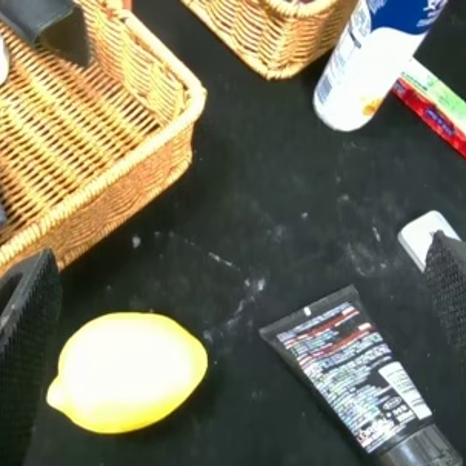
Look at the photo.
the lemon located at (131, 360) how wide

68mm

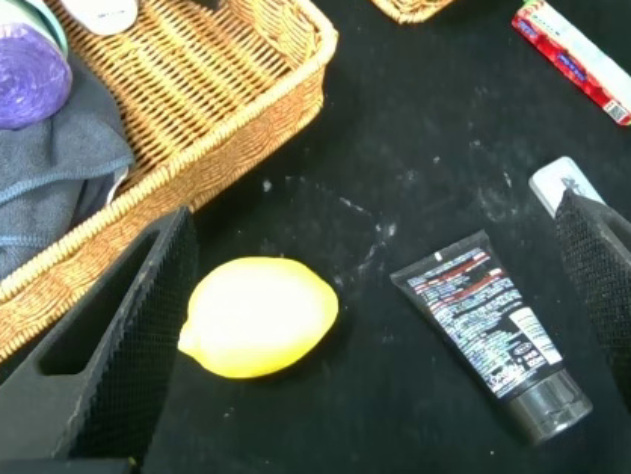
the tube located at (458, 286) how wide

51mm

